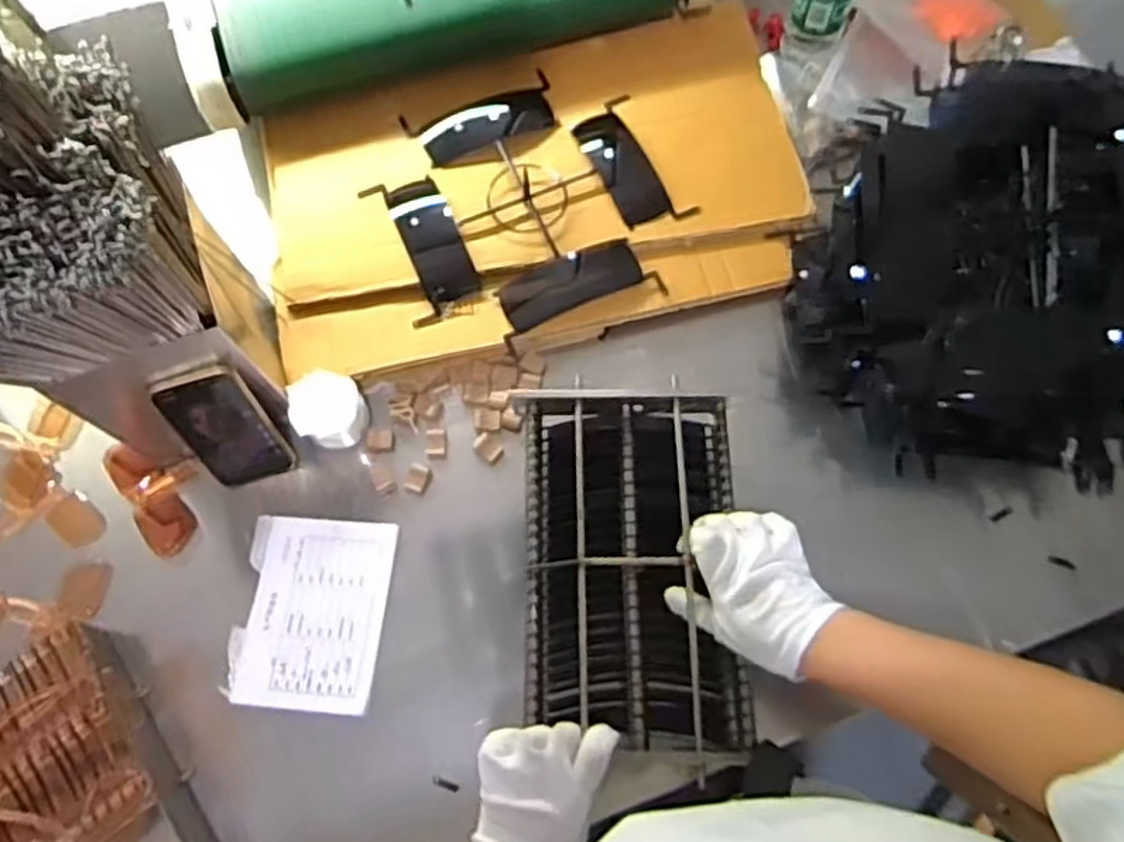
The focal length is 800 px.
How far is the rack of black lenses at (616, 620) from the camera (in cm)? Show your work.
Edges: (682, 394), (700, 780)
True size ≈ 35.1 cm
Apparent size = √((700 − 682)² + (780 − 394)²) = 386 px
Depth = focal length × true size ÷ apparent size = 800 × 35.1 ÷ 386 = 72.7 cm
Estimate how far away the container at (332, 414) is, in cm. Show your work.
Edges: (287, 409), (369, 409)
True size ≈ 8.2 cm
Apparent size = 369 − 287 = 82 px
Depth = focal length × true size ÷ apparent size = 800 × 8.2 ÷ 82 = 80.0 cm
